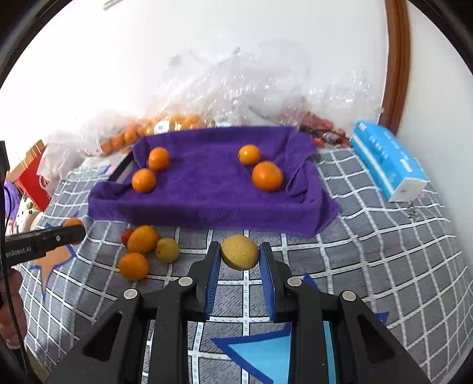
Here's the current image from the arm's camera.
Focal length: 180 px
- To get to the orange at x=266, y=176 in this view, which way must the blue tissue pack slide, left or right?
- left
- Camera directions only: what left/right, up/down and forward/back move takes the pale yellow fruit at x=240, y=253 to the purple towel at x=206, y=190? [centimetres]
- 4.9 centimeters left, 4.9 centimeters up and 15.1 centimeters forward
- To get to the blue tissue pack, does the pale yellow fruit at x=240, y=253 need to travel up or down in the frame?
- up
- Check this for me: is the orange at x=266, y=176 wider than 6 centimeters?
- no
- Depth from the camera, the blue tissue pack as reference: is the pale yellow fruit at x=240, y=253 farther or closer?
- closer
